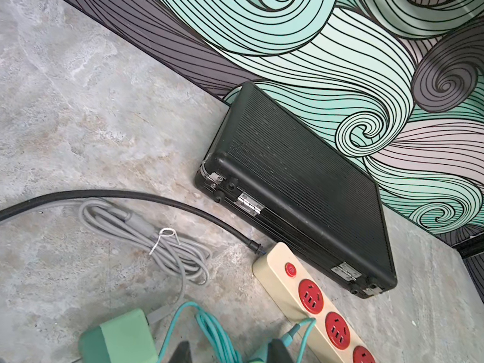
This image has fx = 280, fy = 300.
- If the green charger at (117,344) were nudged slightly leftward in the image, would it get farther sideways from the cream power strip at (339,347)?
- yes
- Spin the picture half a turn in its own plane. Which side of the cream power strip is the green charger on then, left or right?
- right
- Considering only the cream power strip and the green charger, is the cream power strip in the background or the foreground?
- the background
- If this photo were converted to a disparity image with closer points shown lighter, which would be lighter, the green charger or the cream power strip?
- the green charger
